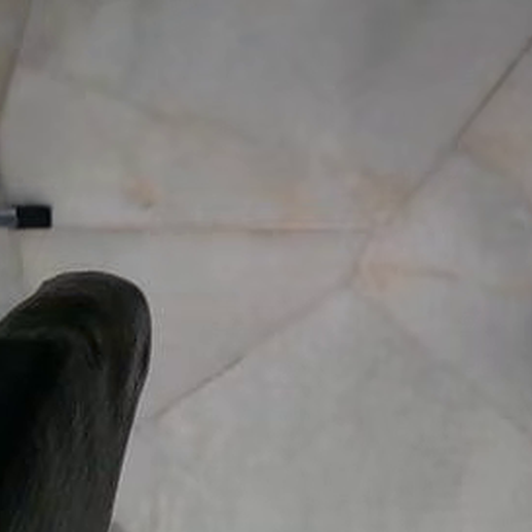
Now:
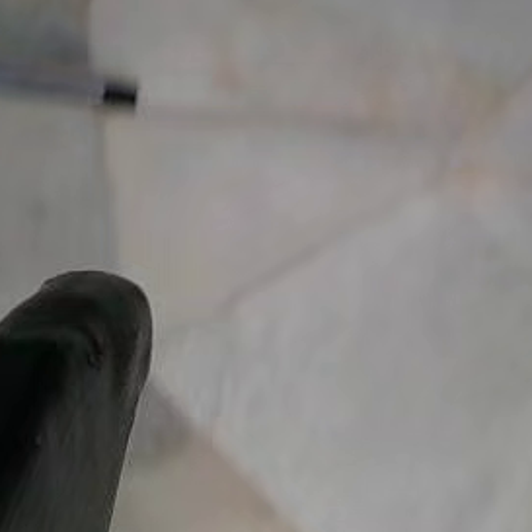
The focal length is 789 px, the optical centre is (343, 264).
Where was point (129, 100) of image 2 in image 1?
[44, 219]
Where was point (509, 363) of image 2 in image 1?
[437, 456]
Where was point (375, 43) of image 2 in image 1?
[280, 152]
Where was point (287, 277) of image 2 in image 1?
[213, 386]
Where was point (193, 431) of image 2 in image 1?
out of view
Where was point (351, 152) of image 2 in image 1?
[266, 259]
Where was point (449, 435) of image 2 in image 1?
out of view
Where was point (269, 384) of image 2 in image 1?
[204, 494]
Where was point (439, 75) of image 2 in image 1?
[344, 179]
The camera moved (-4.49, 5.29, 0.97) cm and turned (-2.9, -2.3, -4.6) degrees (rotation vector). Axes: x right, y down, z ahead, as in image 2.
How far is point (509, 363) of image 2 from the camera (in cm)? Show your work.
In image 1: (437, 456)
Lens distortion: small
Corrected for the turn = (437, 456) rotated by (2.9, 2.3, 4.6) degrees = (454, 423)
Parallax in y = 423 - 363 = 60 px
Pixels from centre = 423 - 264 = 159 px
Depth = (focal length * move down - pixels from centre * move ahead) / parallax = (789 * 5.29 - 159 * 0.97) / 60 = (4173.81 - 154.23) / 60 = 4019.58 / 60 = 67.0 cm
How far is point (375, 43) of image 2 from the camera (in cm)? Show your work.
In image 1: (280, 152)
Lens distortion: small
Corrected for the turn = (280, 152) rotated by (2.9, 2.3, 4.6) degrees = (322, 108)
Parallax in y = 108 - 43 = 65 px
Pixels from centre = 108 - 264 = -156 px
Depth = (focal length * move down - pixels from centre * move ahead) / parallax = (789 * 5.29 - (-156) * 0.97) / 65 = (4173.81 - (-151.32)) / 65 = 4325.13 / 65 = 66.5 cm
